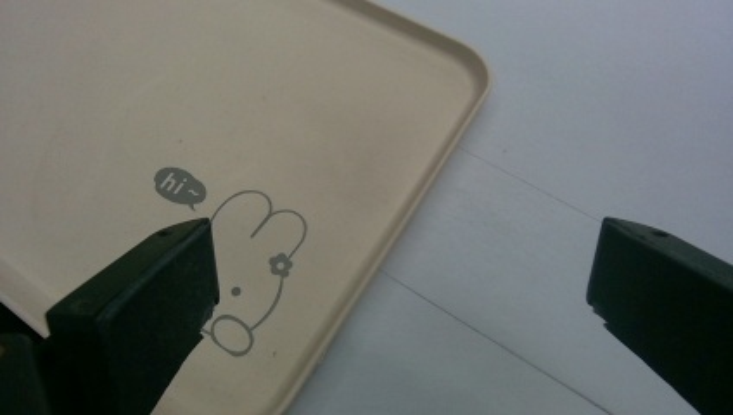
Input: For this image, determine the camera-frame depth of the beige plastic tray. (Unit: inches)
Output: 8.5 inches.
